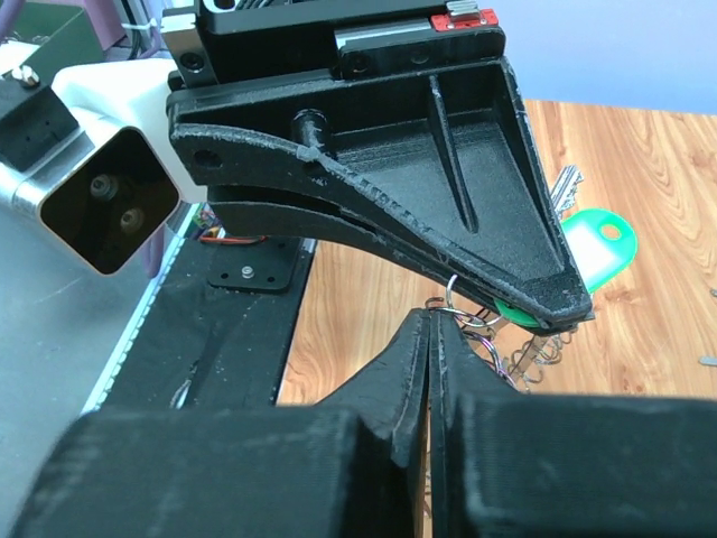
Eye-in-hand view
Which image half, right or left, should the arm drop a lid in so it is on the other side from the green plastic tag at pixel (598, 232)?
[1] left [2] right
1
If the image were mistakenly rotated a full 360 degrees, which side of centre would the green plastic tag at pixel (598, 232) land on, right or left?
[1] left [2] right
2
